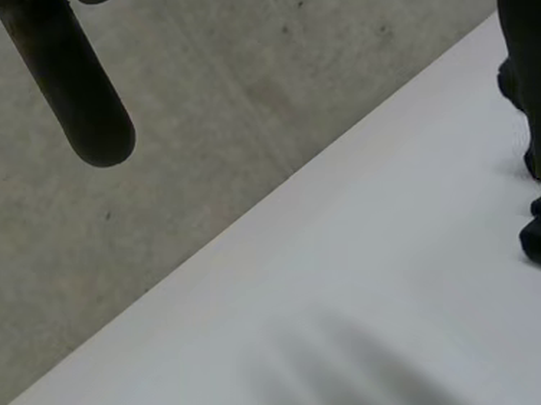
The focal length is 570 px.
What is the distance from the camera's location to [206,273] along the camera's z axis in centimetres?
60.0

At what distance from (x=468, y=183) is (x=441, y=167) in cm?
5.2

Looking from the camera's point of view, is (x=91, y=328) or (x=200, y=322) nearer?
(x=200, y=322)

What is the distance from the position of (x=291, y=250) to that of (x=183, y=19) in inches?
12.66

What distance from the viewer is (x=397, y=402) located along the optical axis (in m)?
0.275

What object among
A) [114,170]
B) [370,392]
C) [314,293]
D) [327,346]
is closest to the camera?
[370,392]

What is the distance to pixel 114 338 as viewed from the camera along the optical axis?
24.08 inches

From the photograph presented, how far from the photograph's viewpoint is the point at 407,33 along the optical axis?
2.446 feet

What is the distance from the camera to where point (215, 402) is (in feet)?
1.224

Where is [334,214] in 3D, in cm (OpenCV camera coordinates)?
(5.8, 1.1, 51.6)

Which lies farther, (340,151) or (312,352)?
(340,151)

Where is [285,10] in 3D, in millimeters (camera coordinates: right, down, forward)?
(19, -240, 690)

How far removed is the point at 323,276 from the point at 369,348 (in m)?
0.108

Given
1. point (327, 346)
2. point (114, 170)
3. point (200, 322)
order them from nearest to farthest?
point (327, 346), point (200, 322), point (114, 170)

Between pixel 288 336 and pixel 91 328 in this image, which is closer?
pixel 288 336

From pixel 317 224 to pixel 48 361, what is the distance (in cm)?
36.4

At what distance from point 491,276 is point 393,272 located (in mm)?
74

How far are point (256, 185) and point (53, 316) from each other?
11.08 inches

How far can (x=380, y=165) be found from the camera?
0.545 m

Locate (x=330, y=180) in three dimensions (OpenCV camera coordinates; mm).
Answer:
(63, -24, 605)

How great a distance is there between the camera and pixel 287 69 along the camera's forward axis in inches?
27.58

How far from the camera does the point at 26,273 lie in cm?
63.5

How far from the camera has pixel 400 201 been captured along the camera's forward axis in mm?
449
